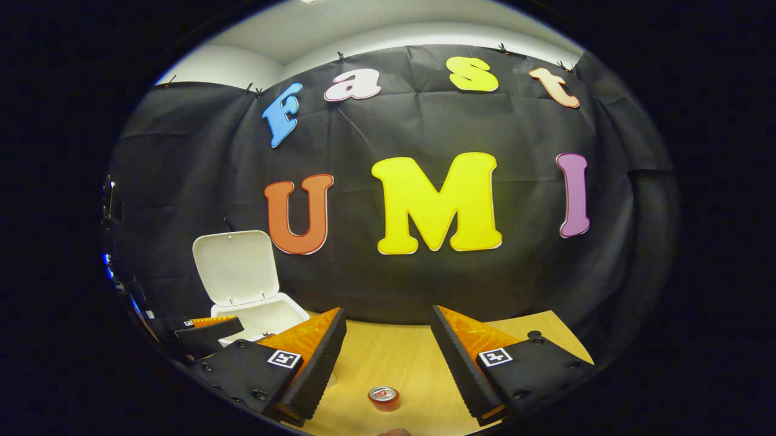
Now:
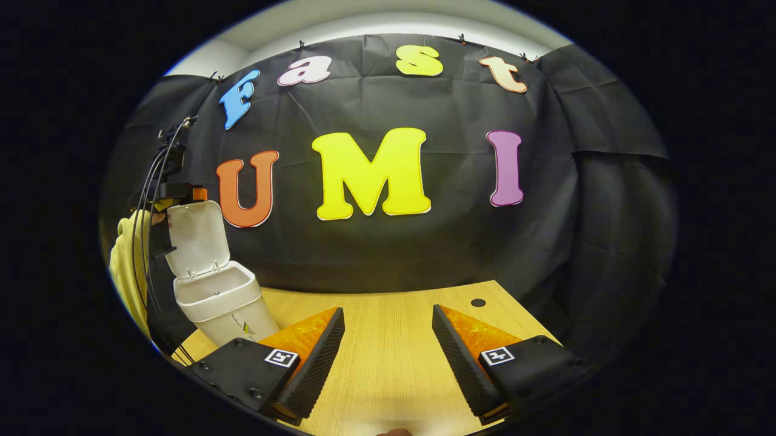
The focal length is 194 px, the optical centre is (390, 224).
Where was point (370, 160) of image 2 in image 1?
[437, 189]
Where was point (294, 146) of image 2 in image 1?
[351, 170]
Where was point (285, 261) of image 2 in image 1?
[339, 292]
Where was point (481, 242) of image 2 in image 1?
[546, 276]
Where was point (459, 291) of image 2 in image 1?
[516, 322]
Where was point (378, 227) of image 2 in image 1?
[443, 261]
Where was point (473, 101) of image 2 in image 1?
[535, 120]
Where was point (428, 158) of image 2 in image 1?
[498, 187]
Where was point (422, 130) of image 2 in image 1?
[492, 155]
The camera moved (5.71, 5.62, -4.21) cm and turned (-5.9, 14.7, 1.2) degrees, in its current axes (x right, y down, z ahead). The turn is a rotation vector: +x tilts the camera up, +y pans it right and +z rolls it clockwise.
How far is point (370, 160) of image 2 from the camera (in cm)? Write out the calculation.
In image 1: (437, 189)
Lens distortion: too large to triangulate
Depth by eye ≈ 56.9 cm
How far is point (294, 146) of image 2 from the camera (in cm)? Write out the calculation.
In image 1: (351, 170)
Lens distortion: too large to triangulate
Depth by eye ≈ 55.5 cm
